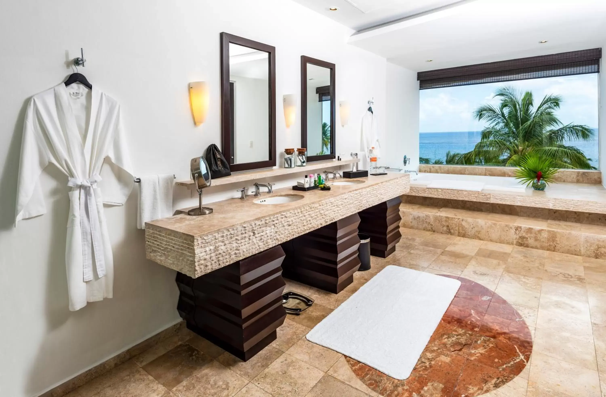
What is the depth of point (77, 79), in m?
1.78
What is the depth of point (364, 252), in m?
3.44
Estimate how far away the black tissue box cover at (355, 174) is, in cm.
374.6
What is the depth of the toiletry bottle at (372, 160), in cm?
443.8
